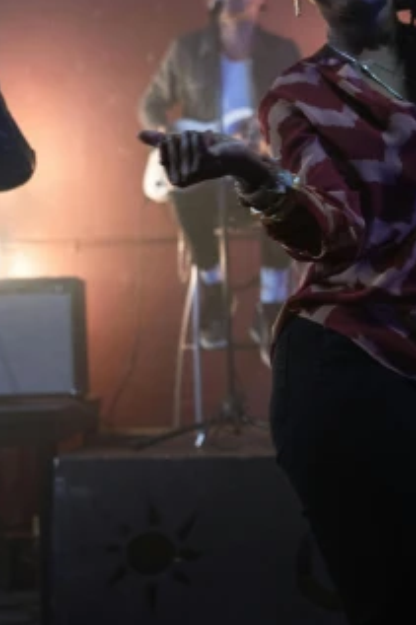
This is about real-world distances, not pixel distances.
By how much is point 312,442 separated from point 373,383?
11 cm

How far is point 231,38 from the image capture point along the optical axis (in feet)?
15.1

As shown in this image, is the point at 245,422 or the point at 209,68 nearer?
the point at 245,422

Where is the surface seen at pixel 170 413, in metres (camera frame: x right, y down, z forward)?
(-0.16, 0.43, 4.75)

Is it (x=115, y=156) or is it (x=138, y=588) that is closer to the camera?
(x=138, y=588)

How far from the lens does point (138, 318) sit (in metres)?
4.80

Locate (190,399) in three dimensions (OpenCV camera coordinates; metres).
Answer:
(-0.08, 0.37, 4.75)

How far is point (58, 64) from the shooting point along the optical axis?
488 cm

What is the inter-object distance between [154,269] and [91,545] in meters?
1.89

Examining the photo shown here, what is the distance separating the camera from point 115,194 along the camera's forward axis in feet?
15.9

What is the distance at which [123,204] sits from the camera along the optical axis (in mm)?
4828

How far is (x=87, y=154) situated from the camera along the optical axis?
15.9 ft

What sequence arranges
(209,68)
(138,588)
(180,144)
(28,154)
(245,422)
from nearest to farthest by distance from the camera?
(180,144), (28,154), (138,588), (245,422), (209,68)

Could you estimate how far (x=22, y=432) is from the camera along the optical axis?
3498 millimetres

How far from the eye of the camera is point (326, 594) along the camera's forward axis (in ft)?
10.1

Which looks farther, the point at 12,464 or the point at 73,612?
the point at 12,464

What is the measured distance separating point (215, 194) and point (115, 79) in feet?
3.88

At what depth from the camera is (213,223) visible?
4.14 m

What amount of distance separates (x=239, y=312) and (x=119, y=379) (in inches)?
23.4

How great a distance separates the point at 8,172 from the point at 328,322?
0.95 m

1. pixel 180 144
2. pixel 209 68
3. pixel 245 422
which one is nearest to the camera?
pixel 180 144

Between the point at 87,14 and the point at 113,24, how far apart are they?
0.41 feet

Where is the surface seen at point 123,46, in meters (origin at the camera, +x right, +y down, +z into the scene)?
(-0.37, -1.16, 4.85)
